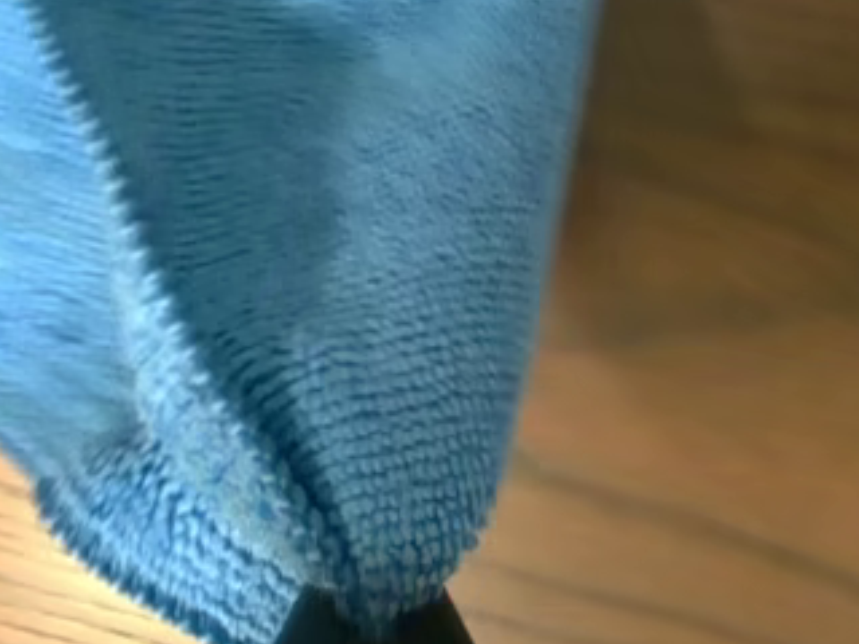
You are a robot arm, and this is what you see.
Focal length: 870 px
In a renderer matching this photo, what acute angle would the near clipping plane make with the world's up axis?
approx. 81°
